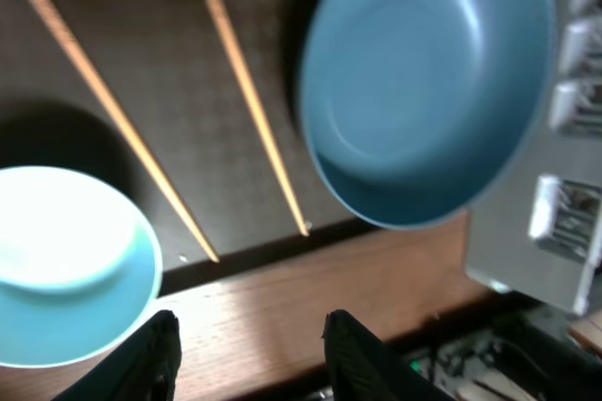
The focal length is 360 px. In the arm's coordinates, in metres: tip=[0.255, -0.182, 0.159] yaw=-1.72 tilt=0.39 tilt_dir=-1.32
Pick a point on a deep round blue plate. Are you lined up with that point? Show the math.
Deep round blue plate: pixel (423, 79)
Where the gripper would land: (161, 180)
Error right in the picture: about 0.204 m
Error up in the picture: about 0.067 m
Picture right, in the arm's axes = (cos(yaw), sin(yaw)) = (cos(-1.72), sin(-1.72)) = (-0.149, -0.989)
Picture up, in the arm's axes = (-sin(yaw), cos(yaw)) = (0.989, -0.149)
Move = error right * picture right + error up * picture up = 0.204 * (-0.149, -0.989) + 0.067 * (0.989, -0.149) = (0.036, -0.212) m
Target = tip + move = (0.255, -0.182) + (0.036, -0.212) = (0.291, -0.394) m
Length of the move = sqrt(0.036^2 + (-0.212)^2) = 0.215 m
Lined up (within 0.02 m)? 0.215 >= 0.02, so no
